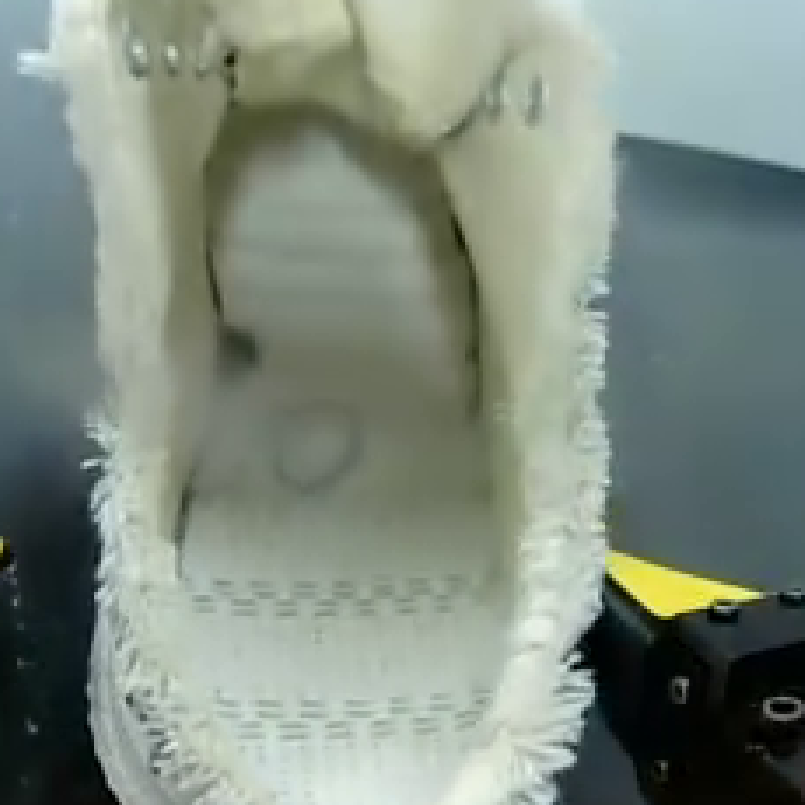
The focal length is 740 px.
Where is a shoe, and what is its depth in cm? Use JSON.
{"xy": [334, 519], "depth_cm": 14.2}
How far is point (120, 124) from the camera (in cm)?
10.9
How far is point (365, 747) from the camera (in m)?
0.103
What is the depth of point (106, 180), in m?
0.106
